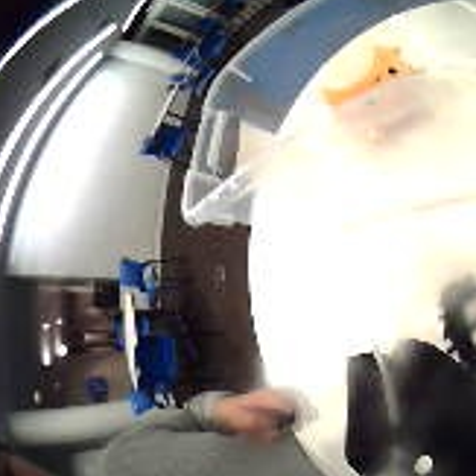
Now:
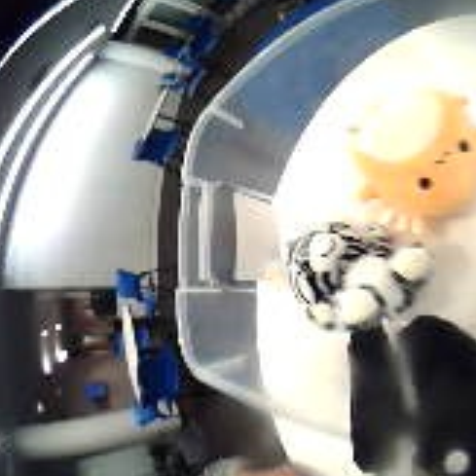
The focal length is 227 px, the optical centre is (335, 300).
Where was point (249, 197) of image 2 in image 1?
[253, 128]
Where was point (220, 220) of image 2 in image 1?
[227, 133]
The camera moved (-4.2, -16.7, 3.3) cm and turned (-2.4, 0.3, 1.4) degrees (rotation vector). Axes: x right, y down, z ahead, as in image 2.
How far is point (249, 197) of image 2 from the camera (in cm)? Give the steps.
Same point in image 1: (253, 128)
Lens distortion: too large to triangulate
Depth ≈ 24.2 cm
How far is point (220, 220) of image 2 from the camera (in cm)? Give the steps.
Same point in image 1: (227, 133)
Lens distortion: too large to triangulate
Depth ≈ 22.0 cm
